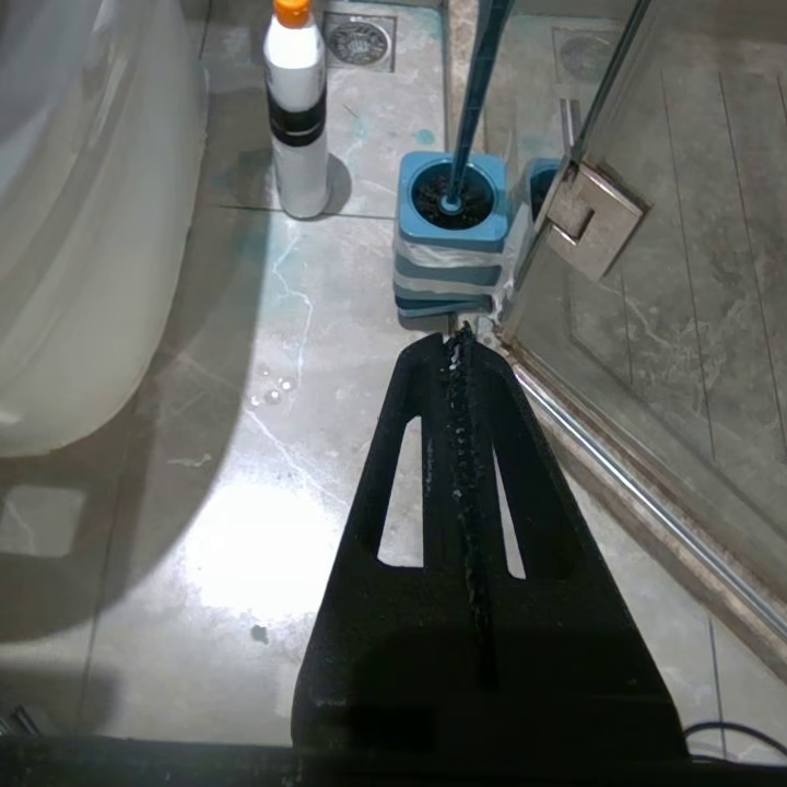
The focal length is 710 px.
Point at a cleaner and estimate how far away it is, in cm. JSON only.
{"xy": [295, 105], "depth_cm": 67.2}
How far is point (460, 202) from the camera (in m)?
0.660
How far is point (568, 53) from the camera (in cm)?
44.3
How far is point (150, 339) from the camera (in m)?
0.739
